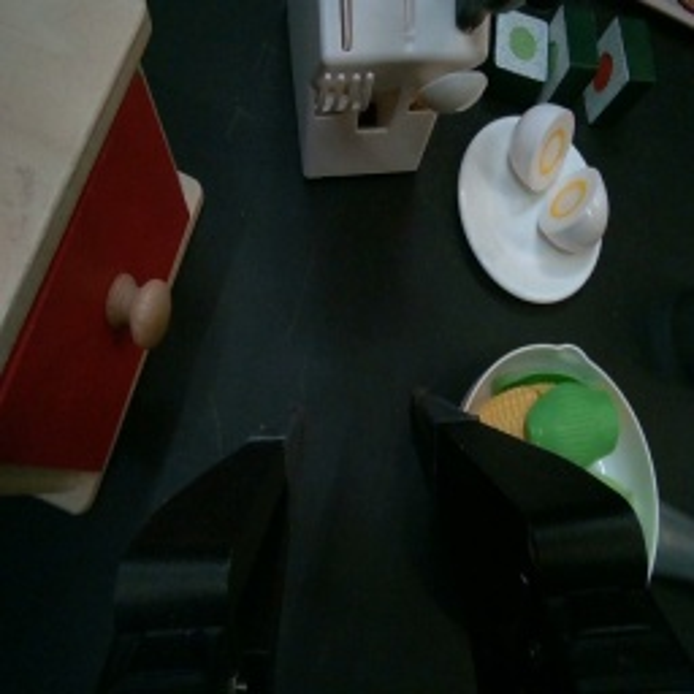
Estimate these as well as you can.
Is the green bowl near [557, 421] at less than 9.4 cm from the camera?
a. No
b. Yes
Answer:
a. No
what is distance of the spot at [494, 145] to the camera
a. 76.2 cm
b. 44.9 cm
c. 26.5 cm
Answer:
c. 26.5 cm
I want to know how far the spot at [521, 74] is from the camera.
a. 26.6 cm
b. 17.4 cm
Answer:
a. 26.6 cm
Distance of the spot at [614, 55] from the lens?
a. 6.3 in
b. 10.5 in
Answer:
b. 10.5 in
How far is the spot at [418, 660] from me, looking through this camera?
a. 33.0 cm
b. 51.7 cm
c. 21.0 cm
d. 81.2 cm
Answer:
c. 21.0 cm
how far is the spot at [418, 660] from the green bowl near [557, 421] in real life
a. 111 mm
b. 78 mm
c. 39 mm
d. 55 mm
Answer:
a. 111 mm
